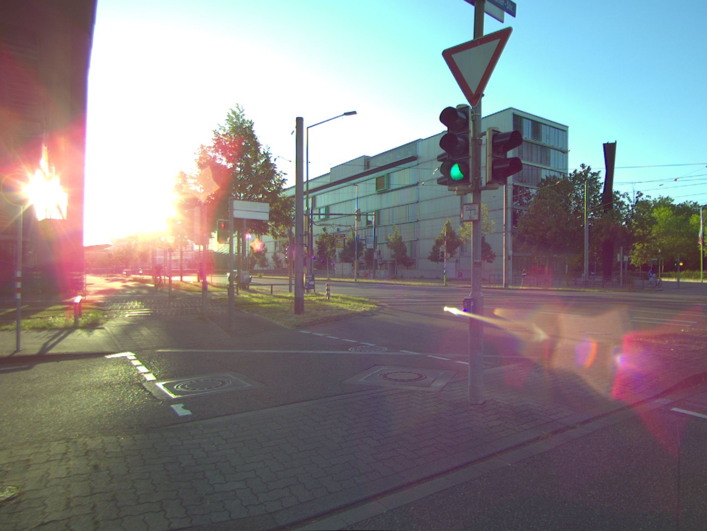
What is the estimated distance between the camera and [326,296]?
66.1 ft

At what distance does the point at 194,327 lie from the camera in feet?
38.0

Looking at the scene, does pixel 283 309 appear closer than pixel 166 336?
No

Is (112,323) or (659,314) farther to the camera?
(659,314)

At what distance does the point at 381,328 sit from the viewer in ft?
36.2

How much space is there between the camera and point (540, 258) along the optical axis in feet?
224

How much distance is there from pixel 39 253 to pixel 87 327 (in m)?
18.5

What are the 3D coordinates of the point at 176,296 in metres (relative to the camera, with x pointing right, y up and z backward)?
(-8.45, -1.44, -20.84)

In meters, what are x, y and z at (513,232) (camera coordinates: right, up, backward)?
(21.09, 4.23, -57.47)

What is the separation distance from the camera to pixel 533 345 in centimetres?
842

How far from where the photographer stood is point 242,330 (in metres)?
11.2

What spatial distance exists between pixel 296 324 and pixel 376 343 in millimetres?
3987

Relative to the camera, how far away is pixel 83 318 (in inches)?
488

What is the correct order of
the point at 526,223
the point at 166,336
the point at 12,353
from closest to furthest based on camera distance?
the point at 12,353 < the point at 166,336 < the point at 526,223

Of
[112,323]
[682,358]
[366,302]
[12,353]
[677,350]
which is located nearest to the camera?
[682,358]

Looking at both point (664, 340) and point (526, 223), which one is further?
point (526, 223)

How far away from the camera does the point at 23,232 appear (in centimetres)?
2614

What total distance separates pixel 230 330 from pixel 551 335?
7.68m

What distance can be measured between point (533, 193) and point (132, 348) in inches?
2195

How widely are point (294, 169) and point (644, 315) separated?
472 inches

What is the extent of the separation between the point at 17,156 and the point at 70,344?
2734 cm

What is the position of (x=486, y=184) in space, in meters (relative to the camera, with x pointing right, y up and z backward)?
(1.44, 0.84, -4.70)

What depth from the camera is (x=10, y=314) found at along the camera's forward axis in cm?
1337
